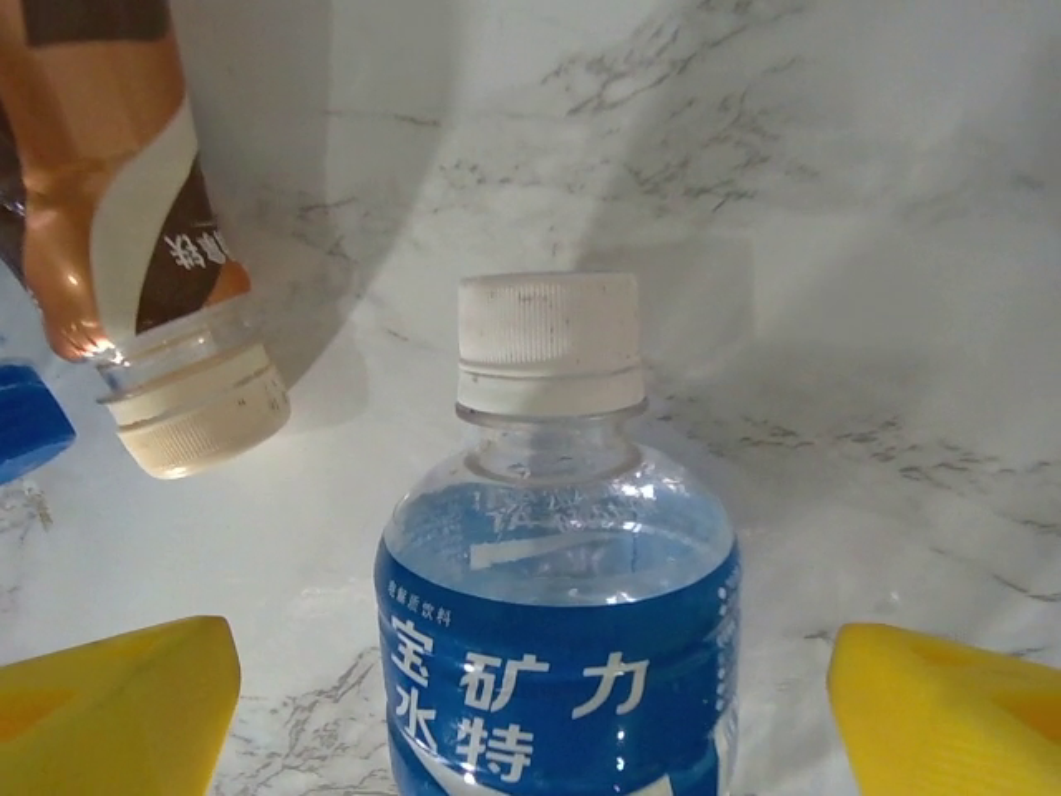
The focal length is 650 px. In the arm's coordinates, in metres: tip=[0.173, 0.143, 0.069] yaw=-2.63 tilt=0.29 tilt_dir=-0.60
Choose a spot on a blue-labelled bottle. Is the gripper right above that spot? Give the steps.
Blue-labelled bottle: at (557, 567)
Where the gripper would land: (534, 655)
Gap right in the picture ≈ 0.002 m
Gap up in the picture ≈ 0.012 m
Picture right, in the arm's axes = (cos(yaw), sin(yaw)) = (cos(-2.63), sin(-2.63)) = (-0.872, -0.490)
Picture up, in the arm's axes = (-sin(yaw), cos(yaw)) = (0.490, -0.872)
Move = gap right * picture right + gap up * picture up = 0.002 * (-0.872, -0.490) + 0.012 * (0.490, -0.872) = (0.004, -0.011) m
Target = tip + move = (0.173, 0.143) + (0.004, -0.011) = (0.177, 0.132) m
Length of the move = sqrt(0.004^2 + (-0.011)^2) = 0.012 m
Lined up (within 0.02 m)? 0.012 < 0.02, so yes
